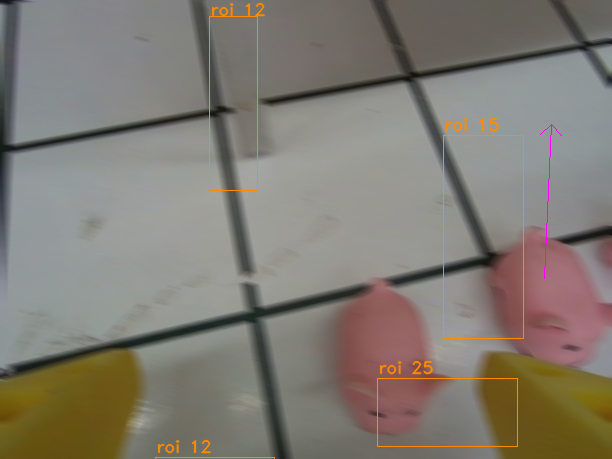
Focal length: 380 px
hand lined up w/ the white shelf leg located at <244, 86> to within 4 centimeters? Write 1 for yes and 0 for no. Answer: 0
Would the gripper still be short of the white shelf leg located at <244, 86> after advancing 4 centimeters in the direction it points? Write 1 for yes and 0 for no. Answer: 1
